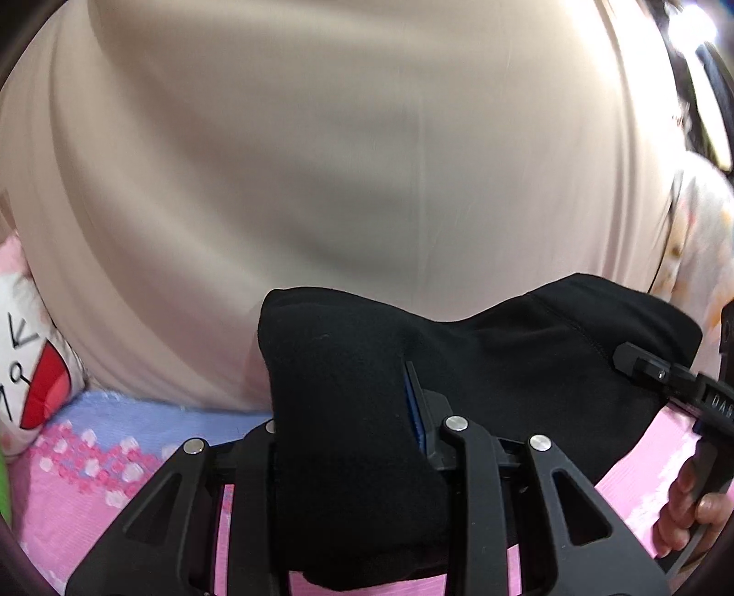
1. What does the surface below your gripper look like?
It is covered in pink and blue fabric with a floral pattern.
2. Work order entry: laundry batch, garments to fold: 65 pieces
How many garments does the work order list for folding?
The work order lists 65 pieces to fold.
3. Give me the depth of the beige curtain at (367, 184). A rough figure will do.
I'd say 22 centimeters.
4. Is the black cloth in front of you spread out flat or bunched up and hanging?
Bunched up and hanging
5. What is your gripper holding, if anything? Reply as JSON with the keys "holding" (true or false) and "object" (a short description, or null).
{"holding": true, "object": "black cloth"}
